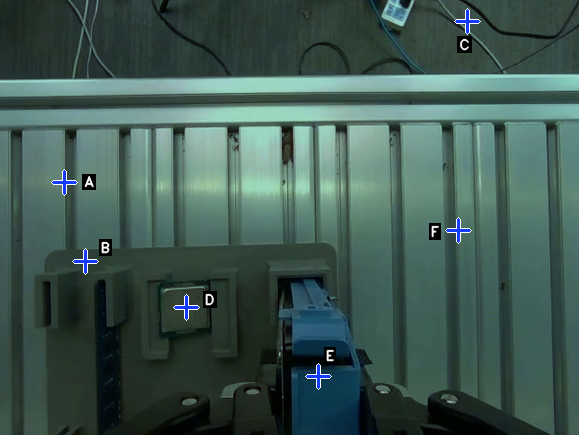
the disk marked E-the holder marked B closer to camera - The disk.
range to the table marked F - 27.4 cm.
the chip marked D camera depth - 25.0 cm.
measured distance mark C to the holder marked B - 130.1 cm.
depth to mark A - 26.9 cm.
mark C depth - 115.0 cm.
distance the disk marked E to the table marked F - 20.3 cm.
